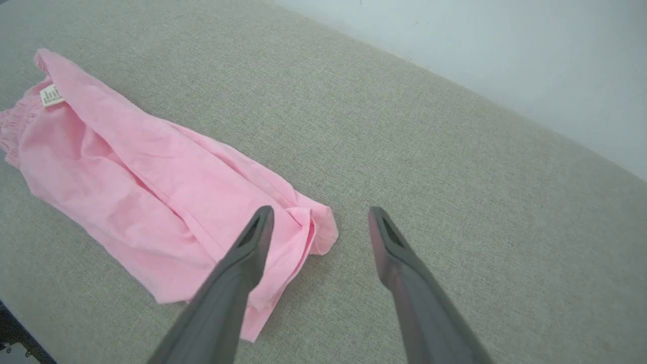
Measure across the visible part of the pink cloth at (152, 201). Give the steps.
Real span ~ 12.9 cm
Opposite edges: (117, 260), (195, 132)
Span in the image = sqrt((195 - 117)**2 + (260 - 132)**2) = 150 px
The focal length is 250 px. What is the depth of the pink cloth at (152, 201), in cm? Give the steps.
Depth = focal length * real span / span in the image = 250 * 12.9 / 150 = 21.5 cm
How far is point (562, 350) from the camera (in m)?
0.21
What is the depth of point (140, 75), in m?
0.29
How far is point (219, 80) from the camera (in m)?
0.30
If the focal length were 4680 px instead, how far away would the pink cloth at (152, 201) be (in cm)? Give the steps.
Depth = focal length * real span / span in the image = 4680 * 12.9 / 150 = 402.5 cm
